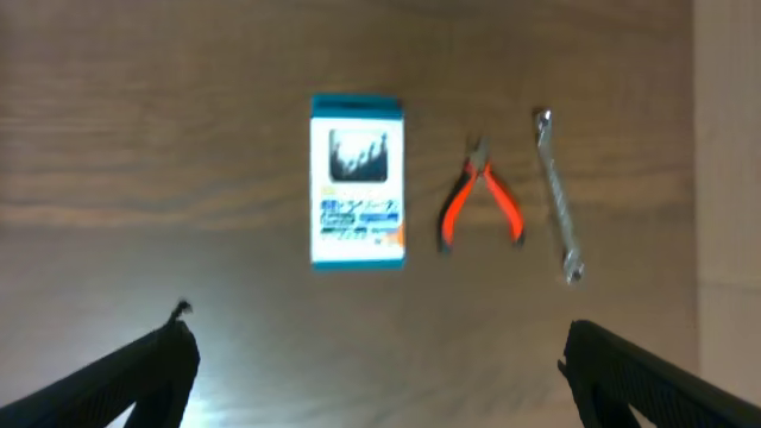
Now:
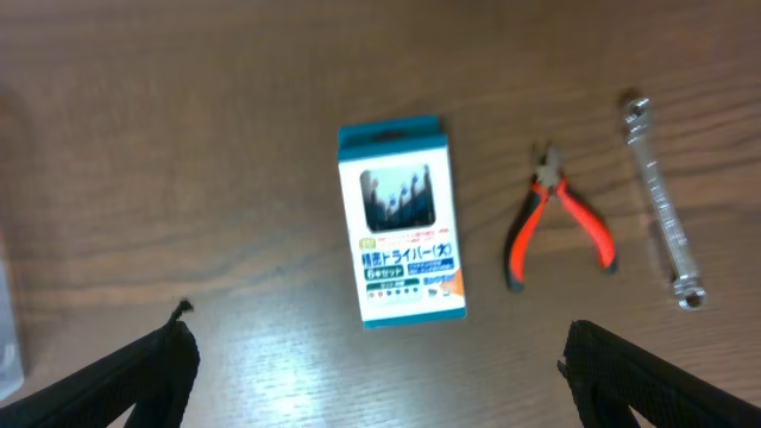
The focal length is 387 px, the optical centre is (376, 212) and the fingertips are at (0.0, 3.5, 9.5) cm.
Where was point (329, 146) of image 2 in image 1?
[302, 107]
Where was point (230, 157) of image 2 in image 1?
[207, 102]
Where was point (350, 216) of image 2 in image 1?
[314, 165]
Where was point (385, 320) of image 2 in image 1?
[334, 263]
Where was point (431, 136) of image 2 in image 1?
[391, 110]
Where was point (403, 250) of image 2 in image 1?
[357, 201]
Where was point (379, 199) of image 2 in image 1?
[341, 157]
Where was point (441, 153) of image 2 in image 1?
[398, 125]
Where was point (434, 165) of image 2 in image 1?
[391, 135]
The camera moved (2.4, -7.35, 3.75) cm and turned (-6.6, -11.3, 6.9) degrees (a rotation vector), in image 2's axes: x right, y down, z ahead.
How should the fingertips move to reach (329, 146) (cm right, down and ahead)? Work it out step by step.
In image 1: (302, 107)
Lens distortion: small
Without the rotation = (302, 107) rotated by (6.6, 11.3, -6.9) degrees = (363, 66)
Disparity in y = 66 - 146 = -80 px
Pixels from centre = 66 - 212 = -146 px
Depth = (focal length · move down - pixels from centre · move ahead) / disparity = (387 · (-7.35) - (-146) · 3.75) / (-80) = (-2844.45 - (-547.5)) / (-80) = -2296.95 / (-80) = 28.7 cm
Right of the camera = (x - centre x) · depth / focal length = (329 - 376) · 28.7 / 387 = -3.5 cm
Down from the camera = (y - centre y) · depth / focal length = (146 - 212) · 28.7 / 387 = -4.9 cm
From the fingertips = (right, down, depth) - fingertips = (-3.5, -4.9, 28.7) - (0.0, 3.5, 9.5) = (-3.5, -8.4, 19.2) cm
Would the fingertips close on that exact spot? no
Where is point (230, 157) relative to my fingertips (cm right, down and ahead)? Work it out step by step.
In image 1: (207, 102)
Lens distortion: small
Without the rotation = (207, 102) rotated by (6.6, 11.3, -6.9) degrees = (273, 78)
Disparity in y = 78 - 157 = -79 px
Pixels from centre = 78 - 212 = -134 px
Depth = (focal length · move down - pixels from centre · move ahead) / disparity = (387 · (-7.35) - (-134) · 3.75) / (-79) = (-2844.45 - (-502.5)) / (-79) = -2341.95 / (-79) = 29.6 cm
Right of the camera = (x - centre x) · depth / focal length = (230 - 376) · 29.6 / 387 = -11.2 cm
Down from the camera = (y - centre y) · depth / focal length = (157 - 212) · 29.6 / 387 = -4.2 cm
From the fingertips = (right, down, depth) - fingertips = (-11.2, -4.2, 29.6) - (0.0, 3.5, 9.5) = (-11.2, -7.7, 20.1) cm
Would the fingertips close on that exact spot? no
